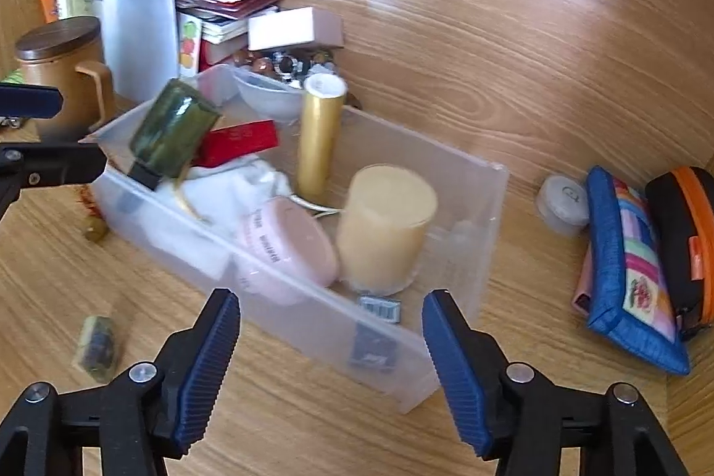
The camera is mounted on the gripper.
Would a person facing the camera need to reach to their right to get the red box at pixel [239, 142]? yes
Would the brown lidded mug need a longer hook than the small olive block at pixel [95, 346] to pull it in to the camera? yes
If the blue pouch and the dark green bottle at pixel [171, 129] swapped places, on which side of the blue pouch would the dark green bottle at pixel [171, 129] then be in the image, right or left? right
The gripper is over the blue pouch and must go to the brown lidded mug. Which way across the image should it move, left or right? left
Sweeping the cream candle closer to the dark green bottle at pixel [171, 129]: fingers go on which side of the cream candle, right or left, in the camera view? right
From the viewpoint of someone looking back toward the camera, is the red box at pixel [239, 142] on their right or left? right
